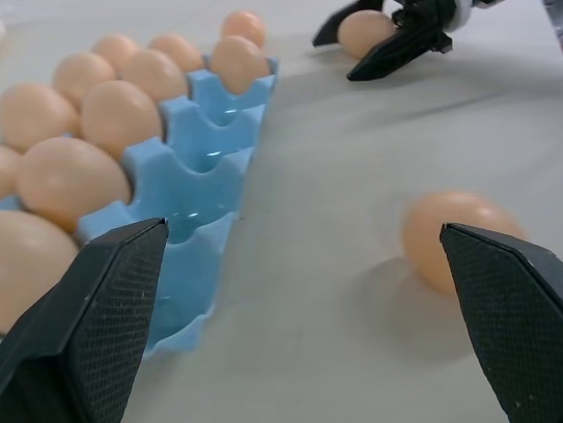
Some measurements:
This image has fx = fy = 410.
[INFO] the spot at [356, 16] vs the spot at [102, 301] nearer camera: spot at [102, 301]
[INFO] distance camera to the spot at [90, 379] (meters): 0.061
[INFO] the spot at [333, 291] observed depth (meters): 0.170
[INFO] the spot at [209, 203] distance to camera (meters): 0.194
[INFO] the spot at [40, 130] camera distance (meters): 0.206
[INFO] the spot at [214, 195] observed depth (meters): 0.194
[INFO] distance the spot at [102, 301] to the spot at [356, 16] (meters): 0.346
